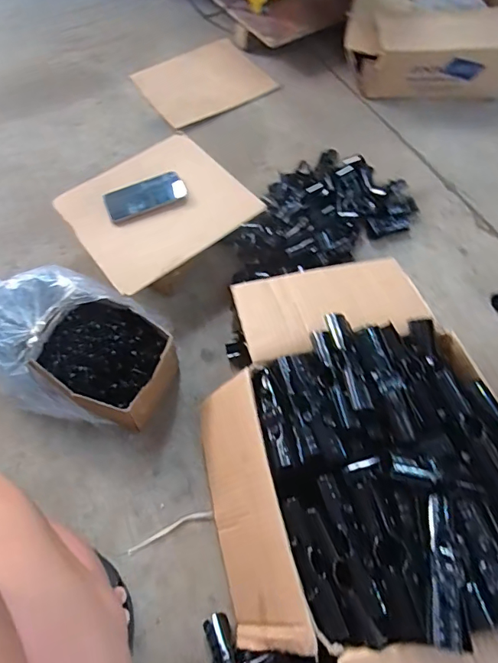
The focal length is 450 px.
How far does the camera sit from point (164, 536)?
0.671 metres

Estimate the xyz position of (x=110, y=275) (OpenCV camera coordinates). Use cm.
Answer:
(-22.9, -9.4, 71.3)

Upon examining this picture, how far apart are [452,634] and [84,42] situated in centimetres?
145.1

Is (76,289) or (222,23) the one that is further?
(222,23)

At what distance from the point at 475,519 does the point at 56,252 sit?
77.2 cm

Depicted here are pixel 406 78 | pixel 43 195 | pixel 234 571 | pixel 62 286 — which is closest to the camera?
pixel 234 571

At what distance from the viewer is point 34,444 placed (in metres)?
0.716

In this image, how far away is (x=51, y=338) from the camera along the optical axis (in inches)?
26.96

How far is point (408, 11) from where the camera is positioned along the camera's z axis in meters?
1.009

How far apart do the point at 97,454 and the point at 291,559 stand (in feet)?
1.049

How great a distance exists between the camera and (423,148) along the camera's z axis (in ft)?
3.380

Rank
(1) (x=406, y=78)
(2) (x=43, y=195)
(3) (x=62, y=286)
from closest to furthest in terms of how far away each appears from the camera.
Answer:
(3) (x=62, y=286), (2) (x=43, y=195), (1) (x=406, y=78)

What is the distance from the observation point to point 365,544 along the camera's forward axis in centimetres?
53.9

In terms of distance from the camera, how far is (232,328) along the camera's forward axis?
0.800 meters

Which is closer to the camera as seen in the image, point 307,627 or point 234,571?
point 307,627

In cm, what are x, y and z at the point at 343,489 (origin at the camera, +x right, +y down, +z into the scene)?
(10.0, 17.3, 57.2)

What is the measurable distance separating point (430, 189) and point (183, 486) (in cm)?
75.8

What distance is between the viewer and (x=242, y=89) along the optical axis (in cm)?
105.9

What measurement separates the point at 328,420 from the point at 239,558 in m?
0.216

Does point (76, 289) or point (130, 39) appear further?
point (130, 39)

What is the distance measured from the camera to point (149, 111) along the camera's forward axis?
3.491 feet

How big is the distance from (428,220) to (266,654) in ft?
2.527

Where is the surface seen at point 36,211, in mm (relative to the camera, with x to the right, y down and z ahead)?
(-472, -267, 921)
